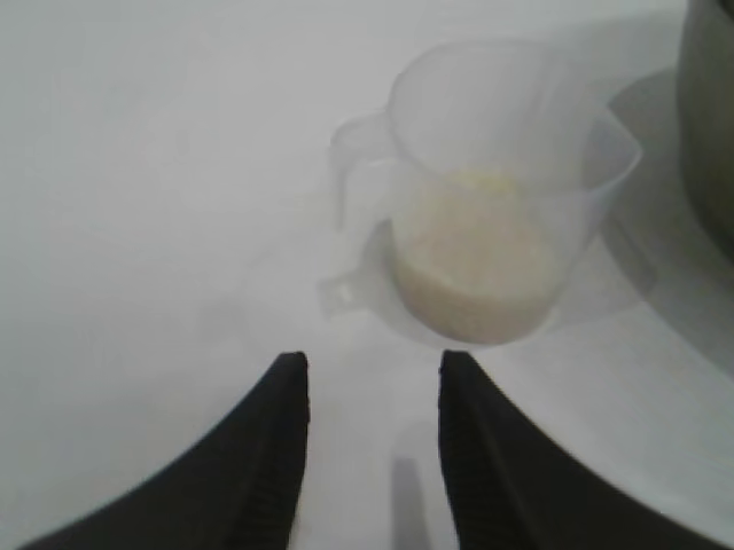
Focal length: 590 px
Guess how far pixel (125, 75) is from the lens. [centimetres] 31.1 centimetres
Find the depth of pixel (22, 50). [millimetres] 325 millimetres
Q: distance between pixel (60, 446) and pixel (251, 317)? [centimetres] 7.0 centimetres
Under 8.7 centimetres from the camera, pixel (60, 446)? no
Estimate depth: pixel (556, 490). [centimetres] 7.4 centimetres
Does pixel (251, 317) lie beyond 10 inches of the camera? no
